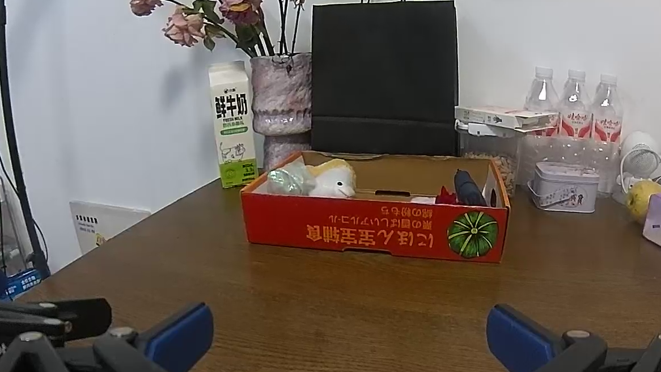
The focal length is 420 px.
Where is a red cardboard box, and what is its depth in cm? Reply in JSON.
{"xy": [386, 219], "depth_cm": 48.9}
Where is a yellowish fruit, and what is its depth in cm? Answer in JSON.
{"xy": [638, 195], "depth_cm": 54.6}
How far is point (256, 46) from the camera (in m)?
0.74
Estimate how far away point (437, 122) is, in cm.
67.1
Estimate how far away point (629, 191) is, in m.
0.57
